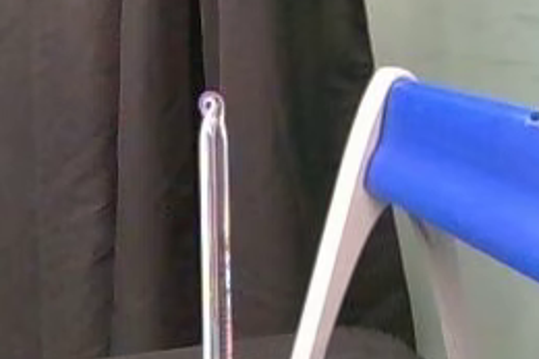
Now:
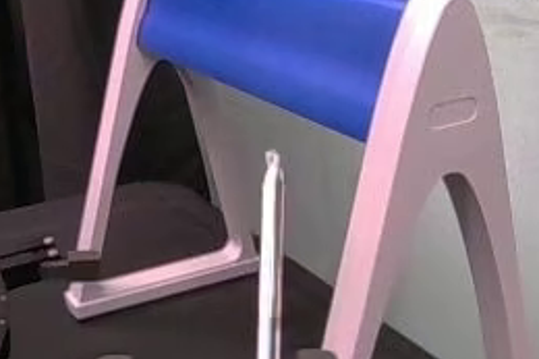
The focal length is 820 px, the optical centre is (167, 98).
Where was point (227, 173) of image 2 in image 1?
[462, 342]
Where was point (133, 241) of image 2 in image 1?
out of view
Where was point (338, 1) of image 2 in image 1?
out of view
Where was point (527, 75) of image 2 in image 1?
out of view
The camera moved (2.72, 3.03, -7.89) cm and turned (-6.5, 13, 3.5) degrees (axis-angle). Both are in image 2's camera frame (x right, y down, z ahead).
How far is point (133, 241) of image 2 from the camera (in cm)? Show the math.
Match in image 1: out of view, so can't triangulate
Estimated depth ≈ 75.2 cm
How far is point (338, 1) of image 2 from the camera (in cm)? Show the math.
Match in image 1: out of view, so can't triangulate
Estimated depth ≈ 39.8 cm
